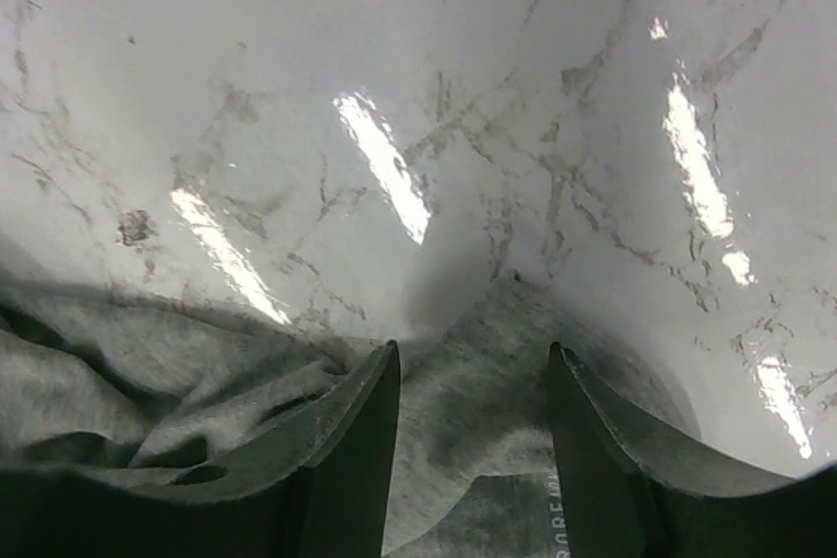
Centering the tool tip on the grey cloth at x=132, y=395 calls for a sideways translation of 10 centimeters left.
